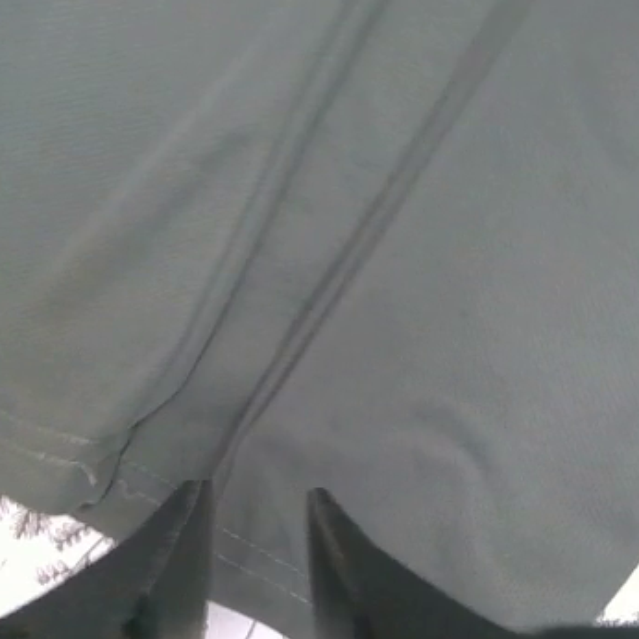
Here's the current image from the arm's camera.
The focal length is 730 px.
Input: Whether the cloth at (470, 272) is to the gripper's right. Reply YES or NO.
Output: YES
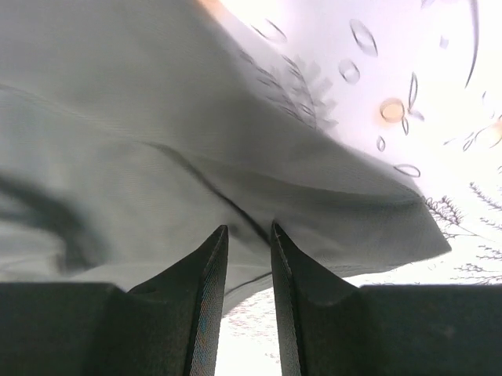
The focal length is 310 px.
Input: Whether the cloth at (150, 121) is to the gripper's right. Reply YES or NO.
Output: NO
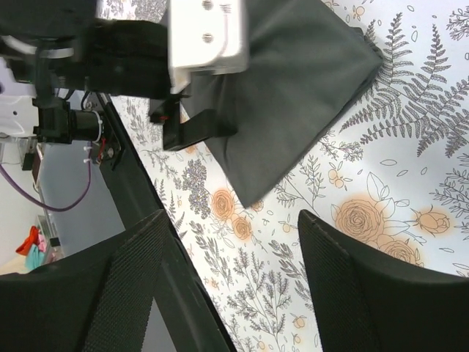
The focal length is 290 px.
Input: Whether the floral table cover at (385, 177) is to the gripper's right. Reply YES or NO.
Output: YES
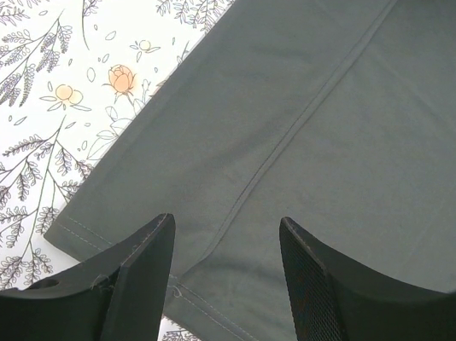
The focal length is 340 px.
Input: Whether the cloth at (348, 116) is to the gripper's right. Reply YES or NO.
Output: YES
